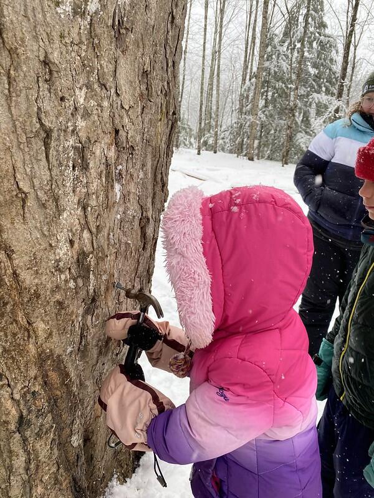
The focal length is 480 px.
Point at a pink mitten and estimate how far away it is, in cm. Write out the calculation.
Position in the image: (131, 407)
Opposite edges: (115, 367), (148, 451)
Size in pixels = sqrt((148 - 115)^2 + (451 - 367)^2) = 90 px
Physical size: about 18.1 cm
Depth = focal length * physical size / size in pixels = 480 * 18.1 / 90 = 96.5 cm
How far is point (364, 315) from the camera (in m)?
1.098
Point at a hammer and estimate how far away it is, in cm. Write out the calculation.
Position in the image: (132, 348)
Opposite edges: (133, 379), (141, 291)
Size in pixels = sqrt((141 - 133)^2 + (379 - 291)^2) = 88 px
Physical size: about 19.1 cm
Depth = focal length * physical size / size in pixels = 480 * 19.1 / 88 = 104.2 cm
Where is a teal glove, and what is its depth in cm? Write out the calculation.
Position in the image: (324, 370)
Opposite edges: (321, 400), (326, 339)
Size in pixels = sqrt((326 - 321)^2 + (400 - 339)^2) = 61 px
Physical size: about 17.7 cm
Depth = focal length * physical size / size in pixels = 480 * 17.7 / 61 = 139.3 cm
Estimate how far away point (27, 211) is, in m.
0.830
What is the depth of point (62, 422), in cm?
99.6
